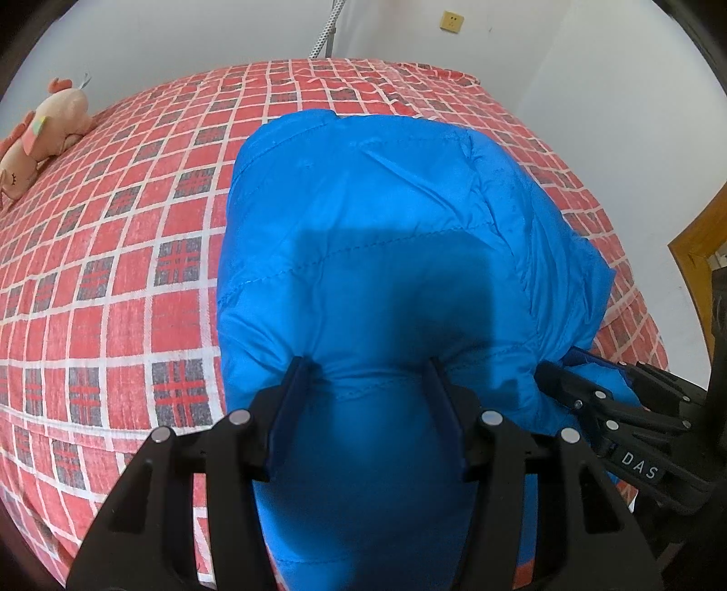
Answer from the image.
> Which is nearer to the camera, would you say: pixel [564, 387] or pixel [230, 440]? Return JSON.
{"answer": "pixel [230, 440]"}
> I need to know if pixel [590, 255] is closer than 30 centimetres to the camera. Return JSON.
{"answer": true}
> distance camera pixel [201, 488]
(Unit: cm) A rough figure will do. Return JSON.
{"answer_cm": 11}
> Less than 30 centimetres between the lens and pixel [368, 306]? Return JSON.
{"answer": true}
> If you measured straight from pixel [201, 488] to pixel [330, 197] with a ruler, what would you get? (Unit: cm) A rough figure will do. Return JSON.
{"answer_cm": 18}
